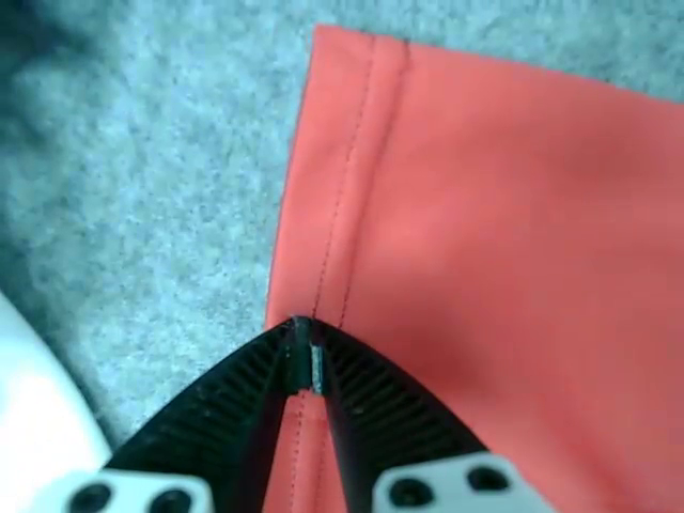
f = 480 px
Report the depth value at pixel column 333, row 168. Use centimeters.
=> The camera is 11.1 centimeters from pixel column 333, row 168.
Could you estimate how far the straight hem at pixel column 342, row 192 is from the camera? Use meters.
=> The depth is 0.113 meters.
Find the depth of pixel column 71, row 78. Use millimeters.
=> It's 108 millimeters away.
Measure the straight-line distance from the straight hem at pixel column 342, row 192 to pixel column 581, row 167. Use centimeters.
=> ~5.5 centimeters
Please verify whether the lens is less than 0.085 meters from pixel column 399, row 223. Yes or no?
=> no
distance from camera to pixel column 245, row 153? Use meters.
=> Its depth is about 0.113 meters.
